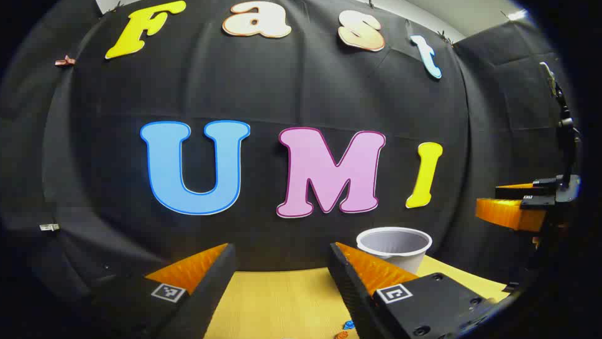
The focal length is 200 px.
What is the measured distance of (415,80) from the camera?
0.571m

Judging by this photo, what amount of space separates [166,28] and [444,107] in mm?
1072

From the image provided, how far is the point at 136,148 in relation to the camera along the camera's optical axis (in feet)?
1.364

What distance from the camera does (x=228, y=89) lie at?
0.464 metres

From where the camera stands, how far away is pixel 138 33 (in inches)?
12.77

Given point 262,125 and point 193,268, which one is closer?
point 193,268

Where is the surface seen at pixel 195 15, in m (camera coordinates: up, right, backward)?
(0.562, -0.326, -0.384)

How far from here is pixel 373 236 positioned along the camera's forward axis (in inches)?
22.30

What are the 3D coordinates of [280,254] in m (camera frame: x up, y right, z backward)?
(-0.311, -0.059, -0.587)

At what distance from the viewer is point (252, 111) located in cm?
48.4

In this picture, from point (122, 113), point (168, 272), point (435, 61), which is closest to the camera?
point (168, 272)

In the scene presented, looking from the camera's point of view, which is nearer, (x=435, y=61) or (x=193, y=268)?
(x=193, y=268)

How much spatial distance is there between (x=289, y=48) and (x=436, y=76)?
1.950ft

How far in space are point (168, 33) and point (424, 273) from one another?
1.277m

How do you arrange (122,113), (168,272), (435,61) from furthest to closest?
(435,61)
(122,113)
(168,272)

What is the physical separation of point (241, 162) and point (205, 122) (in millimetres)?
157

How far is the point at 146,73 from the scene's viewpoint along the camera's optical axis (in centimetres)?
38.3

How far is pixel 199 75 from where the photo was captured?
434mm

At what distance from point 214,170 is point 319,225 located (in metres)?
0.359

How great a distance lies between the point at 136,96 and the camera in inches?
15.24

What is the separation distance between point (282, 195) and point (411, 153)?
1.558 ft

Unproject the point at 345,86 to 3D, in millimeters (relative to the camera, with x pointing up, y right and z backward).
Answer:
(268, 134, -522)

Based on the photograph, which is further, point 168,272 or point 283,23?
point 283,23
